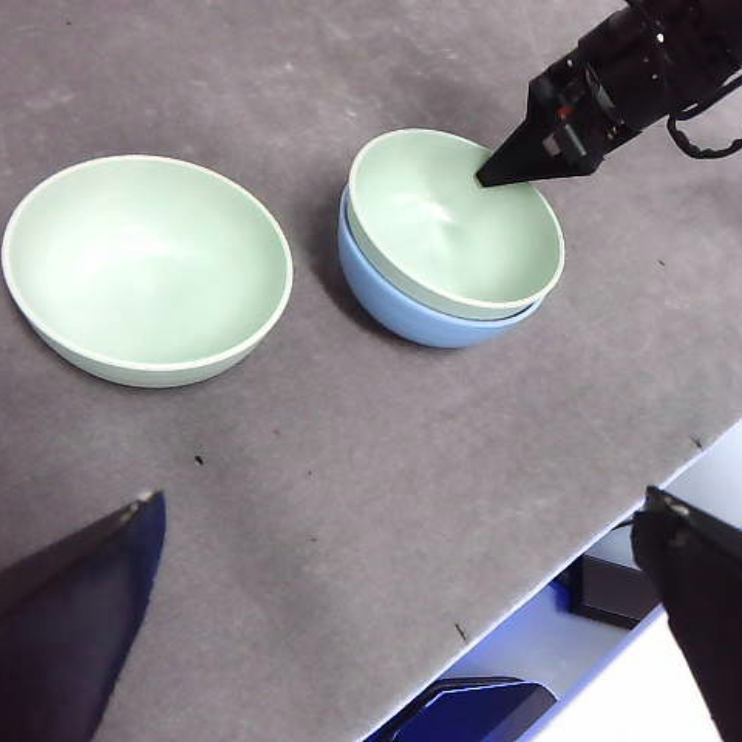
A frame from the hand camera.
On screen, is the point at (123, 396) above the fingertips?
yes
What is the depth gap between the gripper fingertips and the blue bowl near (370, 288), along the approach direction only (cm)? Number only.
27.3
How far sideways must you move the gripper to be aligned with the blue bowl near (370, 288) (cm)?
left by 1.9
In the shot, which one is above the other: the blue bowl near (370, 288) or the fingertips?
the blue bowl near (370, 288)
